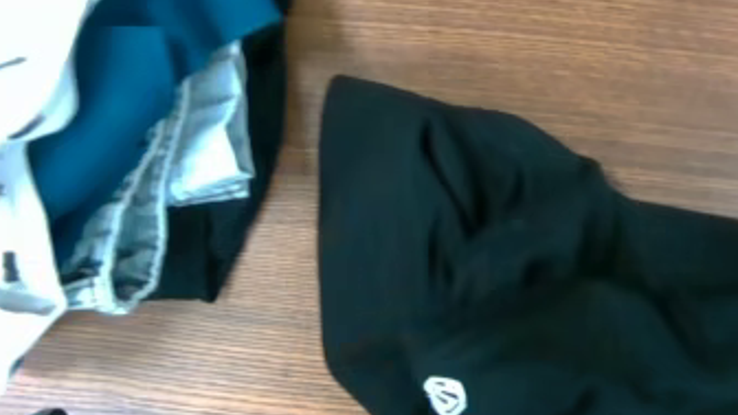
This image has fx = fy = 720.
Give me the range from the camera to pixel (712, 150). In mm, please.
363 millimeters
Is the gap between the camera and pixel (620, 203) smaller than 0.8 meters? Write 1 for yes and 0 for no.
1
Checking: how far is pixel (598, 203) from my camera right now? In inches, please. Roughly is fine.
14 inches
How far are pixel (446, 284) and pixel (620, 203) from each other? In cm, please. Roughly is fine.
10 centimeters
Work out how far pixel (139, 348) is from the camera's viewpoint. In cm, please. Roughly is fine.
37 centimeters
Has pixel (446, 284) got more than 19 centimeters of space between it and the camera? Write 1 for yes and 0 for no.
1
